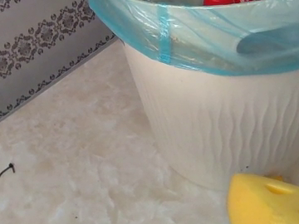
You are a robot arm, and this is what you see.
Question: how much do we shift the wrist sideways to center the fingers on the bin at (227, 113)
Options: 12.0 cm right | 12.0 cm left
Answer: 12.0 cm right

Question: Gripper aimed at the bag at (169, 29), within 4 cm?
Options: No | Yes
Answer: No

Question: Moving forward 40 cm along where it's aimed, does the hand stay short of the bag at (169, 29)?
Options: Yes | No
Answer: No

Question: Depth to the bin at (227, 113), please.
Options: 31.4 cm | 22.3 cm | 15.8 cm
Answer: 31.4 cm

